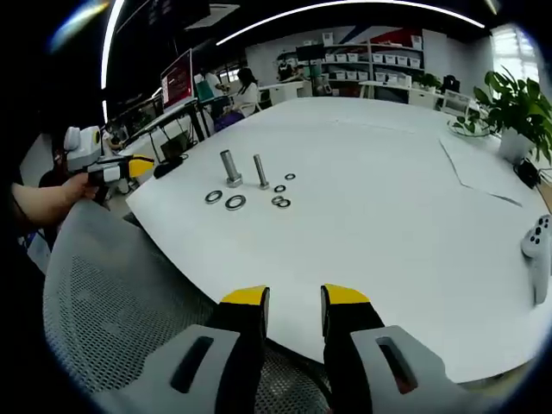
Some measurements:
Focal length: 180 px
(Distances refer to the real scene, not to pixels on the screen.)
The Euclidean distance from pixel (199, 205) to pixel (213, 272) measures 15.5 cm.
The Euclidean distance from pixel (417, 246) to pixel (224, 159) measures 32.2 cm.
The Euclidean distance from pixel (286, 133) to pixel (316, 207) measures 34.6 cm.
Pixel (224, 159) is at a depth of 30.3 cm.
